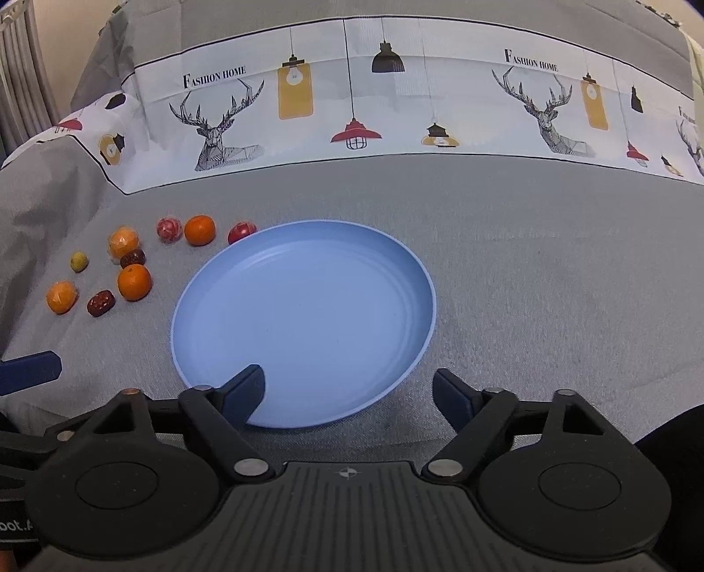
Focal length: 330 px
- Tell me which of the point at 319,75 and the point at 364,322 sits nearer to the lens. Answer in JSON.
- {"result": "point at 364,322"}
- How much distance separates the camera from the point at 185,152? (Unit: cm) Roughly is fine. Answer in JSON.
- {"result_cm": 52}
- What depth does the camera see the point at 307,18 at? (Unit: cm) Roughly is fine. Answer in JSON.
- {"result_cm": 44}
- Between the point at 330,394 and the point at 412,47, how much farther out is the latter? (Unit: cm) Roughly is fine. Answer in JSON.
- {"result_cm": 26}
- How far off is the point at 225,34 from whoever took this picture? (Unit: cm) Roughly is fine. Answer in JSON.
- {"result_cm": 45}
